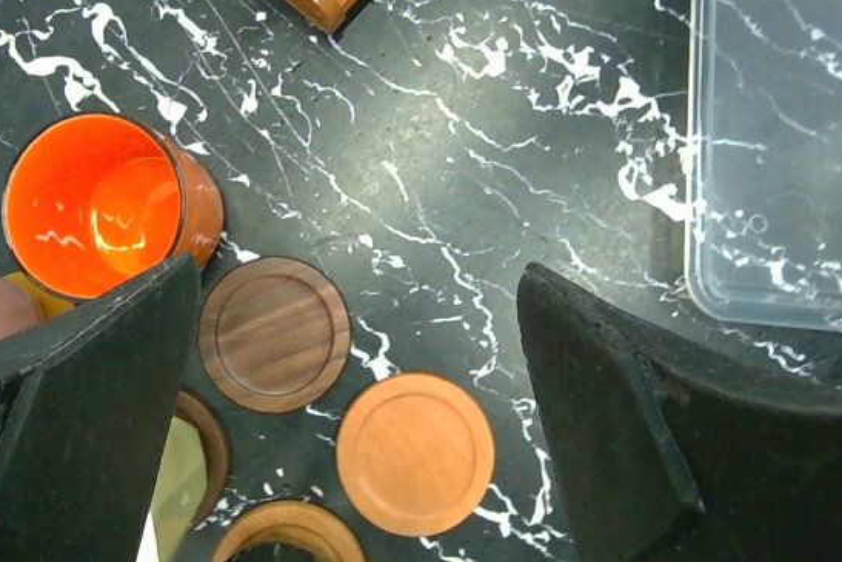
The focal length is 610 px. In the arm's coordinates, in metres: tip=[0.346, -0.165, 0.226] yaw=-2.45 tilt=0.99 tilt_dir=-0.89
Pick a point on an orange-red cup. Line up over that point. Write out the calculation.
Orange-red cup: pixel (106, 197)
Going straight down, the gripper lands at: (358, 274)
Gap right in the image ≈ -0.146 m
Gap up in the image ≈ 0.043 m
Image right, in the arm's axes = (cos(yaw), sin(yaw)) = (cos(-2.45), sin(-2.45)) = (-0.770, -0.638)
Image up, in the arm's axes = (-sin(yaw), cos(yaw)) = (0.638, -0.770)
Move = gap right × image right + gap up × image up = -0.146 × (-0.770, -0.638) + 0.043 × (0.638, -0.770) = (0.140, 0.060) m
Goal = tip + move = (0.346, -0.165) + (0.140, 0.060) = (0.486, -0.105) m
Distance to move = √(0.140² + 0.060²) = 0.152 m
Lined up to begin with (within 0.02 m)? 0.152 ≥ 0.02, so no
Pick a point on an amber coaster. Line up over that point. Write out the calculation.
Amber coaster: pixel (414, 439)
Going straight down, the gripper lands at: (358, 274)
Gap right in the image ≈ 0.032 m
Gap up in the image ≈ -0.094 m
Image right, in the arm's axes = (cos(yaw), sin(yaw)) = (cos(-2.45), sin(-2.45)) = (-0.770, -0.638)
Image up, in the arm's axes = (-sin(yaw), cos(yaw)) = (0.638, -0.770)
Move = gap right × image right + gap up × image up = 0.032 × (-0.770, -0.638) + (-0.094) × (0.638, -0.770) = (-0.085, 0.052) m
Goal = tip + move = (0.346, -0.165) + (-0.085, 0.052) = (0.261, -0.113) m
Distance to move = √((-0.085)² + 0.052²) = 0.100 m
Lined up to begin with (within 0.02 m)? 0.100 ≥ 0.02, so no
